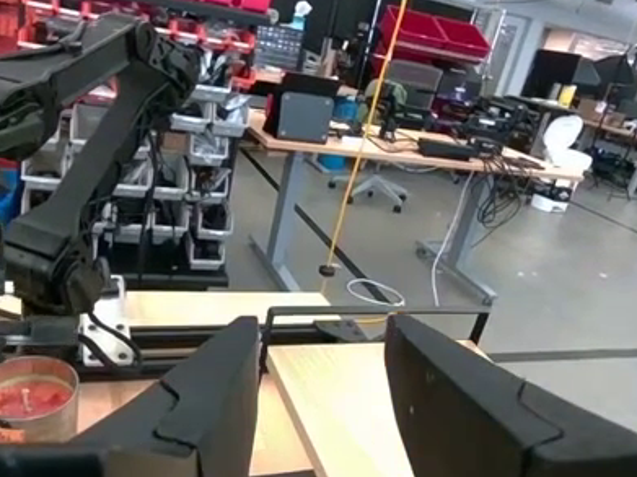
Operator: Depth of point 535,48 minus depth of point 207,171? Measure in feet. Round it. Spell it out.
Robot: Eleven feet
Operator: Depth of point 155,243 minus depth of point 152,399? Measure in feet. Round it. Spell it out.
Robot: Seven feet
Operator: Depth of point 615,380 minus depth of point 72,389? Measure in feet. Round it. Spell it out.
Robot: Seven feet
Operator: Next, the distance between point 152,399 and point 155,243. Measure in feet. Round it. Spell it out.
Robot: Seven feet
Operator: Given 0.84 feet, is point 44,389 nearer the camera than that? True or false?
Robot: False
